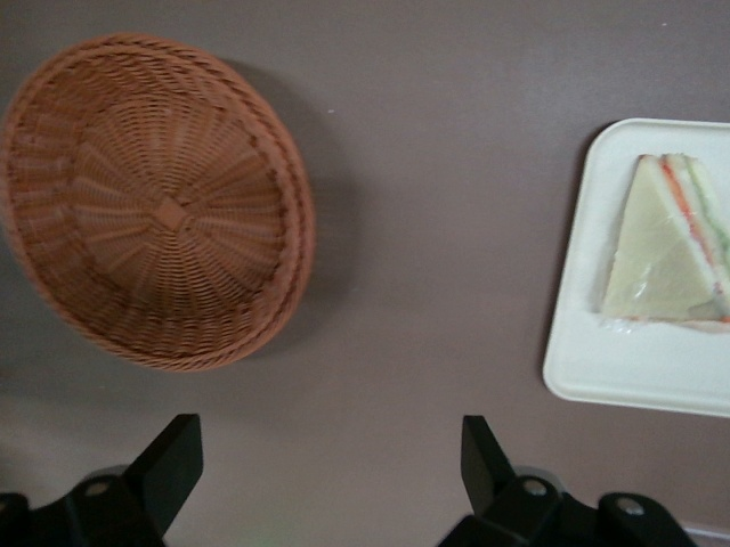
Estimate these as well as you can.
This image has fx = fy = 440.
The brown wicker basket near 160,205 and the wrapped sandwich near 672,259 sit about 470 mm from each other.
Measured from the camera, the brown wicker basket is 417 mm away.
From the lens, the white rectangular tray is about 423 mm away.
